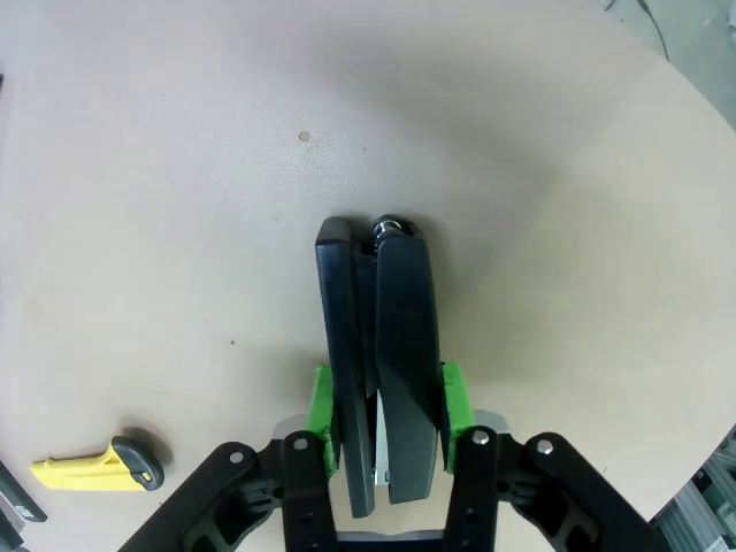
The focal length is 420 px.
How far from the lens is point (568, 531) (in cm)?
8.0

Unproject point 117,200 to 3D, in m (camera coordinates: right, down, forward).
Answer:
(-0.100, -0.034, 0.143)

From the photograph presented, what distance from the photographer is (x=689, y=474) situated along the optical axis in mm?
196

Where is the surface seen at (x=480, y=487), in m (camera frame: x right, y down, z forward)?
(0.026, 0.047, 0.085)

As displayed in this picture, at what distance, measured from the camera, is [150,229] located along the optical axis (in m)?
0.147

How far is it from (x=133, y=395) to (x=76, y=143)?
0.396 feet

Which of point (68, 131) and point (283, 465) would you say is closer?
point (283, 465)

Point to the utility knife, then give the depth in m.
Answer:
(98, 465), 0.184 m

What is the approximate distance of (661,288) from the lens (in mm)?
150

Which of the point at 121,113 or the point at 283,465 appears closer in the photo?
the point at 283,465

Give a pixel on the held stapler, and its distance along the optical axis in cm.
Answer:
(391, 335), 12.5 cm

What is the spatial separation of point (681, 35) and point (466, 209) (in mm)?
126

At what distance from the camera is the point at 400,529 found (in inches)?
8.01

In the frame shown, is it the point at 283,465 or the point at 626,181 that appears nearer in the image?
the point at 283,465

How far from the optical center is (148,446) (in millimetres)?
188

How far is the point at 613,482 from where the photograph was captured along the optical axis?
193mm

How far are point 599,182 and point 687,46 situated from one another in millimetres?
79

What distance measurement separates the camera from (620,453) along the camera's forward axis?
7.26 inches

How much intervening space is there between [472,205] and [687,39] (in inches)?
4.92
